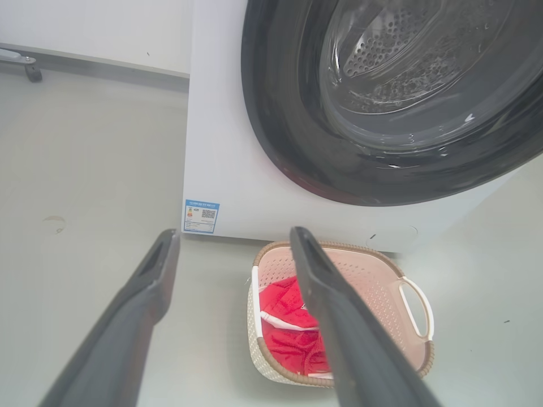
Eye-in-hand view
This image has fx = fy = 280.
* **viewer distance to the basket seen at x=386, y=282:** 57 centimetres
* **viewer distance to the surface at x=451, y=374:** 62 centimetres
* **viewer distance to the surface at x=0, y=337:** 40 centimetres
